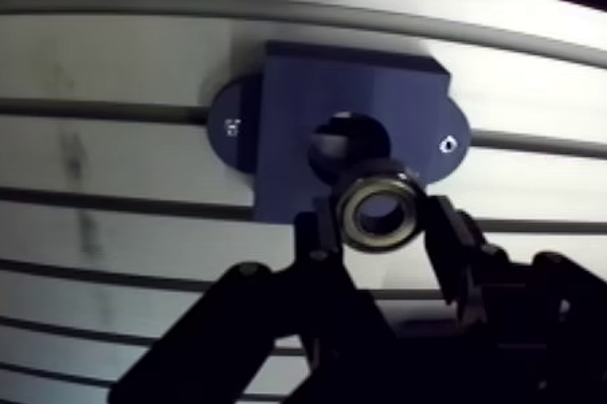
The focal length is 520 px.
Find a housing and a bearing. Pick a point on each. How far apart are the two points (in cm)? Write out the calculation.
Housing: pixel (302, 97), depth ≈ 20.1 cm
Bearing: pixel (379, 211), depth ≈ 18.2 cm
Offset across the image ≈ 5.1 cm
Depth offset = 20.1 - 18.2 = 1.9 cm
Straight-line distance = √(offset across the image² + depth offset²) = √(5.1² + 1.9²) = 5.4 cm
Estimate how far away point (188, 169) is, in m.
0.241
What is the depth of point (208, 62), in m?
0.217
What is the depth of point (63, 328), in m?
0.296
